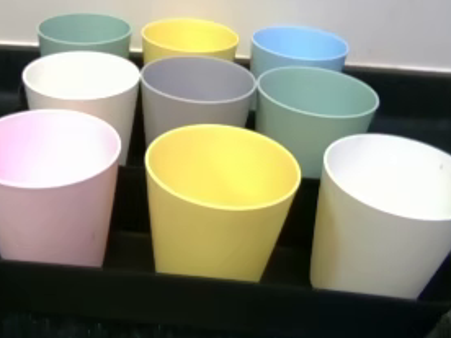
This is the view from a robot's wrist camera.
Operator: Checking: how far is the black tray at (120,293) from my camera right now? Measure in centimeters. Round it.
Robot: about 27 centimeters
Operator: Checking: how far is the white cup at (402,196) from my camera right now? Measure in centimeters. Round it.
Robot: about 29 centimeters
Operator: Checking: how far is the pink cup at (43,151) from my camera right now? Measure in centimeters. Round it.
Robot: about 30 centimeters
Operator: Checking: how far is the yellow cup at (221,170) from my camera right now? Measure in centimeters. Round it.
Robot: about 30 centimeters
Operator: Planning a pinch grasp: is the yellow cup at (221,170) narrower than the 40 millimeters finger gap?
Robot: no
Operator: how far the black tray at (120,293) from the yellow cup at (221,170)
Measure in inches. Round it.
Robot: about 4 inches
